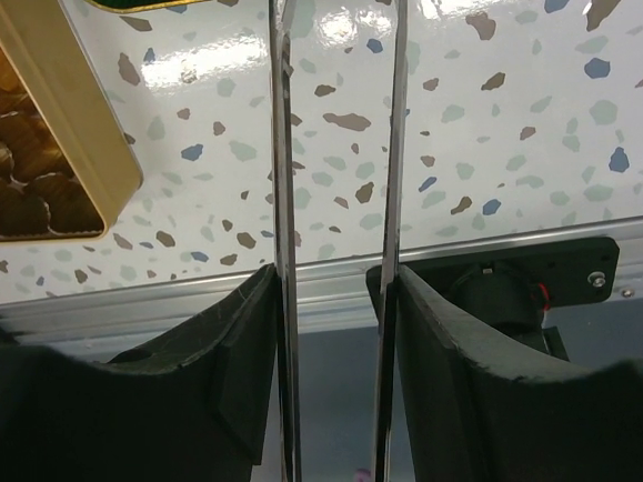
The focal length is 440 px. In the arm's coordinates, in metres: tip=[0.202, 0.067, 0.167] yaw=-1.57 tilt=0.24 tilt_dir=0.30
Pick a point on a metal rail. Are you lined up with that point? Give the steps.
Metal rail: at (331, 294)
Going straight down, the gripper lands at: (356, 95)
Gap right in the image ≈ -0.018 m
Gap up in the image ≈ -0.192 m
Image right, in the arm's axes = (cos(yaw), sin(yaw)) = (cos(-1.57), sin(-1.57)) = (0.001, -1.000)
Image up, in the arm's axes = (-sin(yaw), cos(yaw)) = (1.000, 0.001)
Move = gap right × image right + gap up × image up = -0.018 × (0.001, -1.000) + (-0.192) × (1.000, 0.001) = (-0.192, 0.018) m
Goal = tip + move = (0.202, 0.067) + (-0.192, 0.018) = (0.010, 0.085) m
Length of the move = √((-0.192)² + 0.018²) = 0.193 m
Lined up (within 0.02 m)? 0.193 ≥ 0.02, so no
